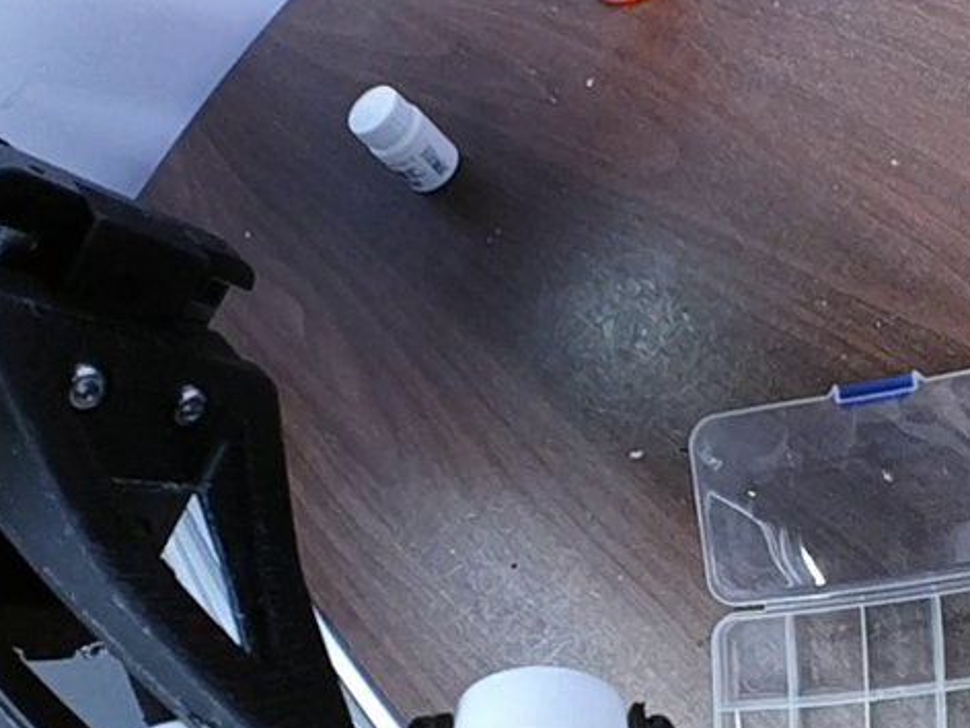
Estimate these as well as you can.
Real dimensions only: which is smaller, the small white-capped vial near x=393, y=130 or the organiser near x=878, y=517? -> the small white-capped vial
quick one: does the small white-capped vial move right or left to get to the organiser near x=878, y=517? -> right
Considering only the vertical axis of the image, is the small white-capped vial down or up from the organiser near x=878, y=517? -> up
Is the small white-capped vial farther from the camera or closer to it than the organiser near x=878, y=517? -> farther
